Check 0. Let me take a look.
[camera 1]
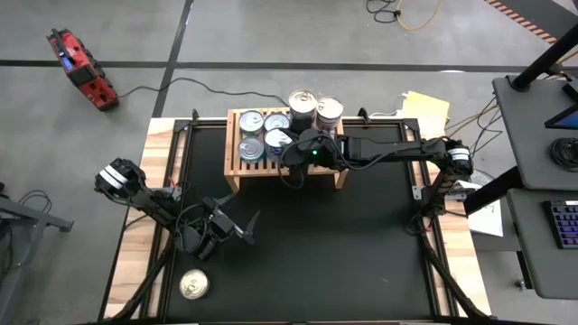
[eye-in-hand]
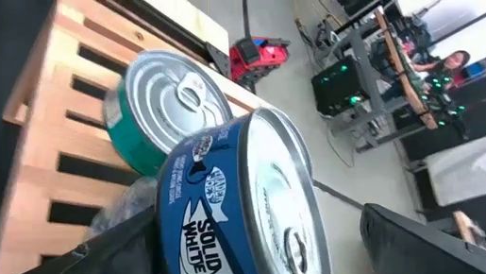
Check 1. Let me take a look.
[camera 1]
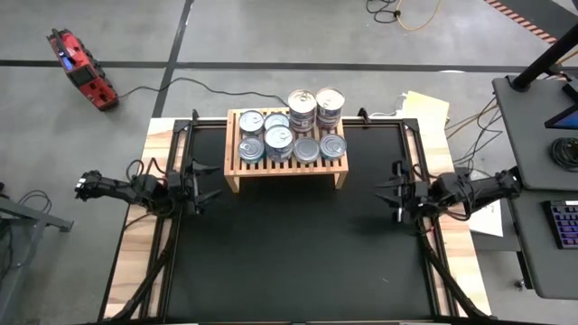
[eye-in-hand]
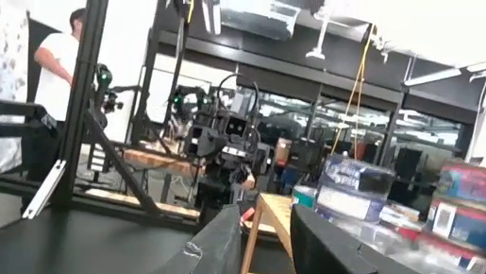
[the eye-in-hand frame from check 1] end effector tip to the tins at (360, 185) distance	11.3 inches
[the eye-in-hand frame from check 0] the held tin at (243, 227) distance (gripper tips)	1.3 inches
